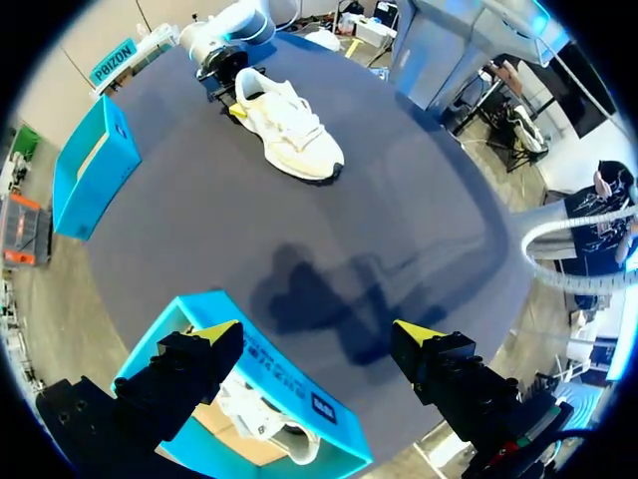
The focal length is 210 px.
Compute the depth of the shoe located at (291, 129) in camera coordinates. 299 mm
How far back from the lens is the spot at pixel (467, 256)? 381 mm
Depth to the spot at pixel (384, 364), please. 341 mm
Which one is closer to the lens, the spot at pixel (143, 300) or the spot at pixel (357, 78), in this image? the spot at pixel (143, 300)
